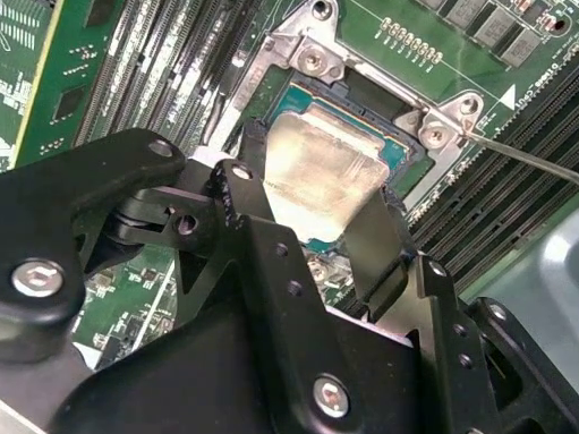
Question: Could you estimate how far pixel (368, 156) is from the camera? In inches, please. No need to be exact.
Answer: Maybe 6 in.

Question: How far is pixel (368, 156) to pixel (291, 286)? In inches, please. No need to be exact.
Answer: About 3 in, straight-line.

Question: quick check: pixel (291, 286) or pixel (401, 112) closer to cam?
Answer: Going with pixel (291, 286).

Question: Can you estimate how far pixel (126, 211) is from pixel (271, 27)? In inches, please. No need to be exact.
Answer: Best guess: 3 in.

